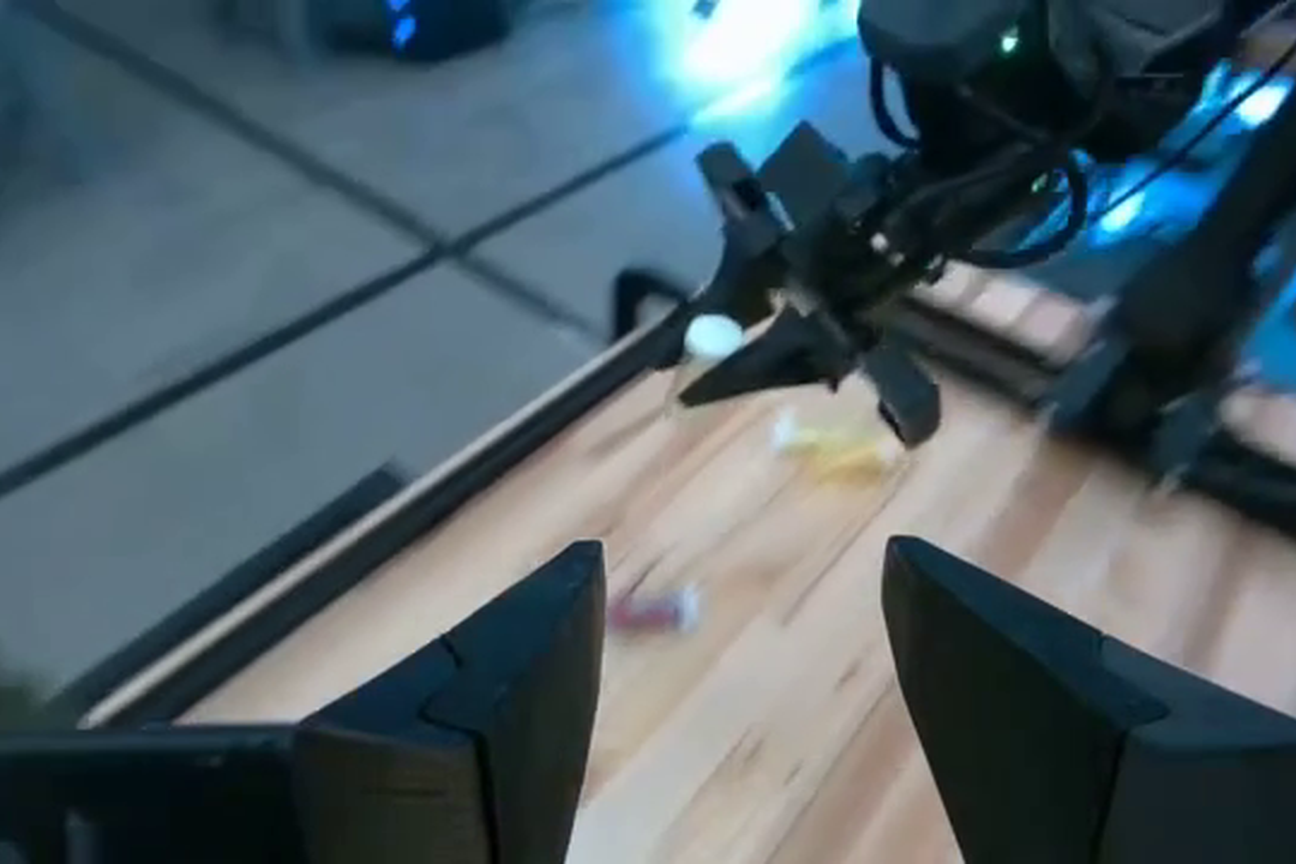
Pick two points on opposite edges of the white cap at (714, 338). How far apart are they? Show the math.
Actual size ≈ 3.0 cm
Edges: (685, 338), (745, 338)
Size in the image = 745 - 685 = 60 px
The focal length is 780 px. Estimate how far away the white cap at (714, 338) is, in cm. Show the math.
Distance = focal length · actual size / size in the image = 780 · 3.0 / 60 = 39.0 cm
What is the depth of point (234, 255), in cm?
223.8
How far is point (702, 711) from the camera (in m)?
0.496
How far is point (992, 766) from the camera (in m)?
0.077
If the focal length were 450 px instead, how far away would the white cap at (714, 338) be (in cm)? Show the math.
Distance = focal length · actual size / size in the image = 450 · 3.0 / 60 = 22.5 cm
